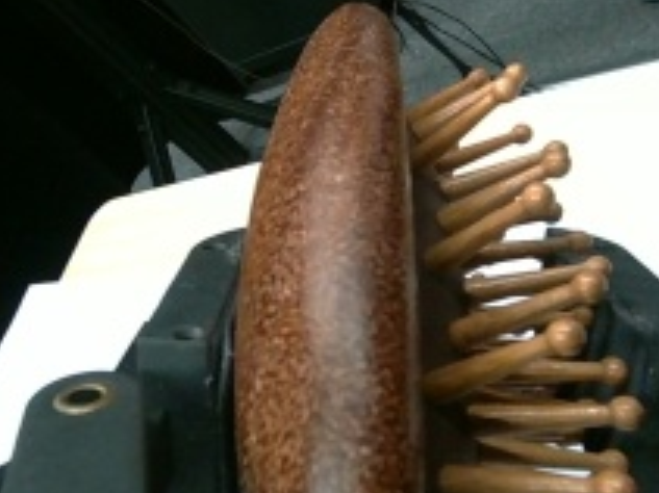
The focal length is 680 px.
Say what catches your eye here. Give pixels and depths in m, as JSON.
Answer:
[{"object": "wooden brush", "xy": [335, 335], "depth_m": 0.062}]

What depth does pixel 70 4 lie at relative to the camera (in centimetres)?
130.7

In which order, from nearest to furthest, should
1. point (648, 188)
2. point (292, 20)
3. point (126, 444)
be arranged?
point (126, 444), point (648, 188), point (292, 20)

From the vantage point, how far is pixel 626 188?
304mm

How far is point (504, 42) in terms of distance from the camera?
1400 millimetres

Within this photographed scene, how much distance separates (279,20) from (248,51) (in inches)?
4.73

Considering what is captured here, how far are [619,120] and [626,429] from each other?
0.945ft

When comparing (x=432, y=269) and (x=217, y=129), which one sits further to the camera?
(x=217, y=129)

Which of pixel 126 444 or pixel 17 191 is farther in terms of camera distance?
pixel 17 191

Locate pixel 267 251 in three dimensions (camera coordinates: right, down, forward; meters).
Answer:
(-0.006, 0.000, 0.069)

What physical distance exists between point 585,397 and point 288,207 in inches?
1.72

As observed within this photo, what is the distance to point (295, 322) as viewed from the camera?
0.210 feet

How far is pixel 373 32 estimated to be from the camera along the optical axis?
0.084 metres

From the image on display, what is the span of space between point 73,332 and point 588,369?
45.4 centimetres

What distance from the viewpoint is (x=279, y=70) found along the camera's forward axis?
170.8cm

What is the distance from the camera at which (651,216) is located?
0.880ft

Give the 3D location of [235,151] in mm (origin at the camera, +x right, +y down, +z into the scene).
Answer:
(-225, -232, 1653)

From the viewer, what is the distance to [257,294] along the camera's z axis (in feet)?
0.225
